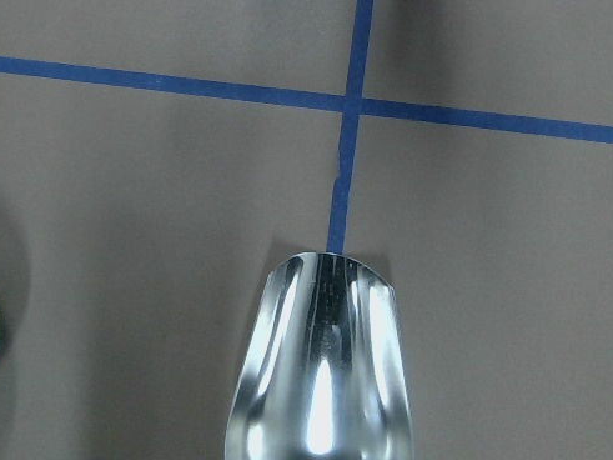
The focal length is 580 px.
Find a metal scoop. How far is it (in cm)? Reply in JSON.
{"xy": [322, 390], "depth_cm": 31.2}
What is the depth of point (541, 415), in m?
0.33
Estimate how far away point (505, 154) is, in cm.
34.4
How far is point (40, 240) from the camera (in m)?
0.36
